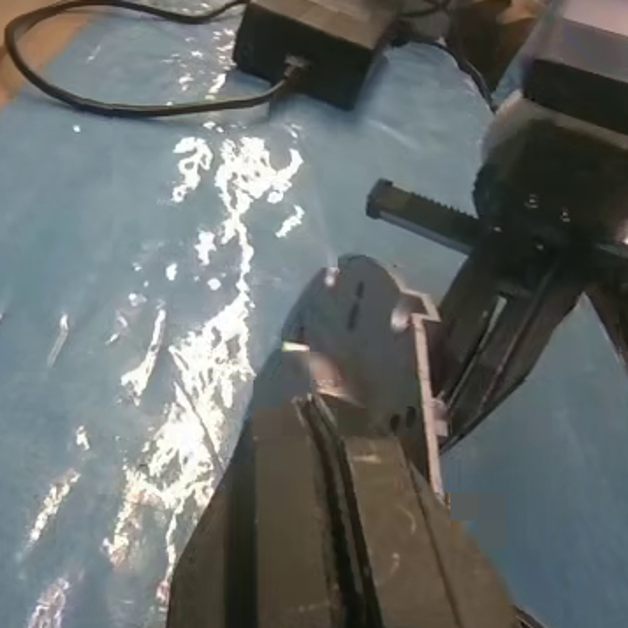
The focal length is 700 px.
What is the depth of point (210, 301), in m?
0.29
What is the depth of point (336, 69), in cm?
48.4
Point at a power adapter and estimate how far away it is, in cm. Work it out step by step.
Location: (317, 21)
Edges: (246, 6), (378, 55)
Size in pixels = √((378 − 246)² + (55 − 6)²) = 141 px
Actual size ≈ 9.9 cm
Depth = focal length × actual size ÷ size in pixels = 700 × 9.9 ÷ 141 = 49.1 cm
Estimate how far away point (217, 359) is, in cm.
26.7
